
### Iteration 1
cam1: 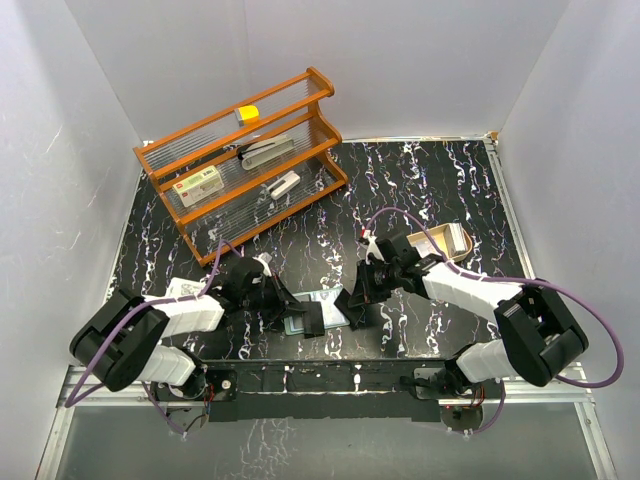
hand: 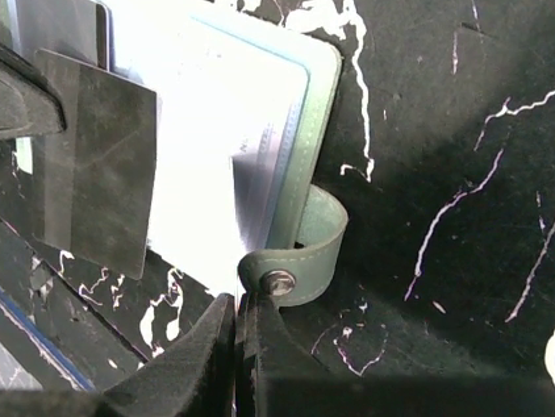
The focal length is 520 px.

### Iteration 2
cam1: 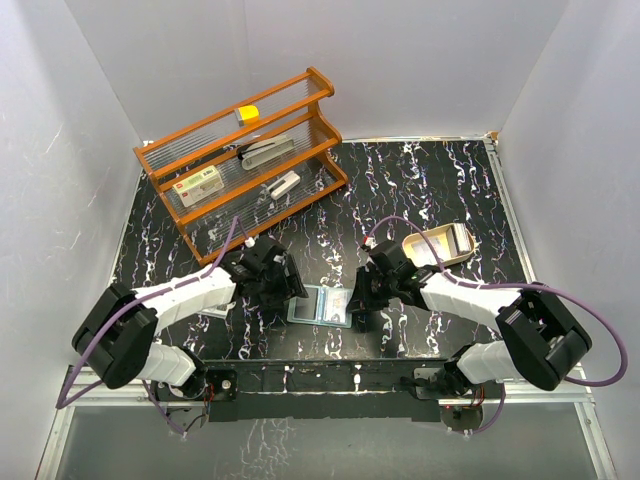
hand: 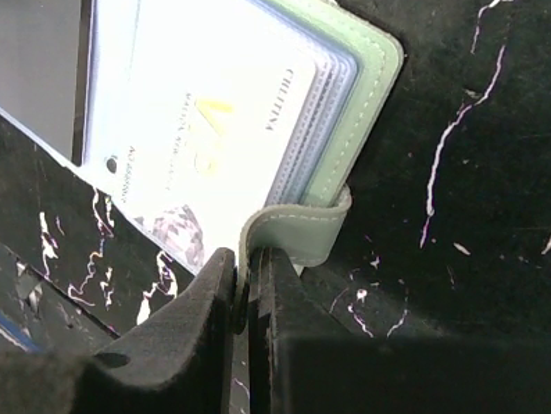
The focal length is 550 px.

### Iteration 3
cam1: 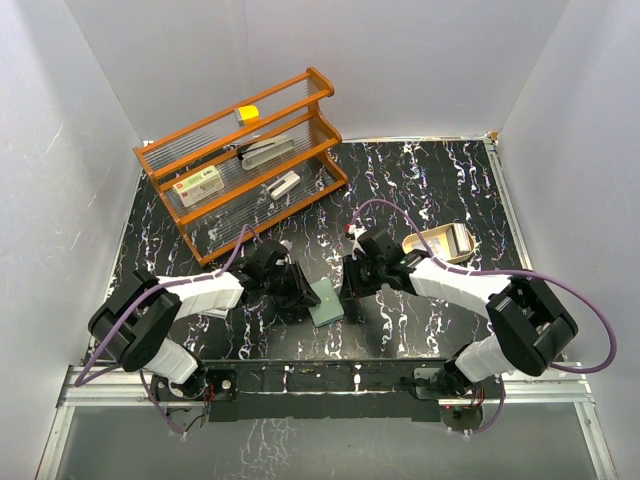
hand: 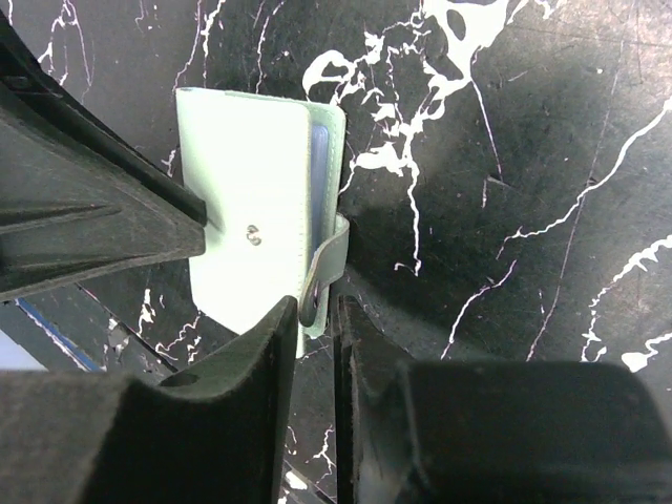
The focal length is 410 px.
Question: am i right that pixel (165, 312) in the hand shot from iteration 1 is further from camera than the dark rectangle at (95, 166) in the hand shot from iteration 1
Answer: yes

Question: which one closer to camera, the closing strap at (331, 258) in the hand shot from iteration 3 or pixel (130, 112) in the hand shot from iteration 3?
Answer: the closing strap at (331, 258) in the hand shot from iteration 3

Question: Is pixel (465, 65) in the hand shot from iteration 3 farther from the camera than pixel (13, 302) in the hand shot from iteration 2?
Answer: no

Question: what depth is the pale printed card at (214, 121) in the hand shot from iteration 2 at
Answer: 14.9 centimeters

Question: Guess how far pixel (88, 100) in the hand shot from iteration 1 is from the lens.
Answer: 19.4 centimeters

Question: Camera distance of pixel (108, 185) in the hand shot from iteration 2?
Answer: 19.8 centimeters

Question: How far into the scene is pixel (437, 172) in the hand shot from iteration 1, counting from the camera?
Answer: 14.0 centimeters

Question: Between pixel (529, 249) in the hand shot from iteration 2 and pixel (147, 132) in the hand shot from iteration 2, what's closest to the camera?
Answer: pixel (529, 249) in the hand shot from iteration 2

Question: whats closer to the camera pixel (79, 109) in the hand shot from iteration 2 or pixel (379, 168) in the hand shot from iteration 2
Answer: pixel (379, 168) in the hand shot from iteration 2

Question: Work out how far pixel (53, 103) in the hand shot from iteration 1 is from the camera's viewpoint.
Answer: 19.2 centimeters

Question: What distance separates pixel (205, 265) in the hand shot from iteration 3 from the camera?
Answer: 19.1 centimeters

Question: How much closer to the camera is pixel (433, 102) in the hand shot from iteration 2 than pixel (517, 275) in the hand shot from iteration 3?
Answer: 2.4 centimeters

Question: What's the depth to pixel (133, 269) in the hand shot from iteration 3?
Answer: 25.2 centimeters

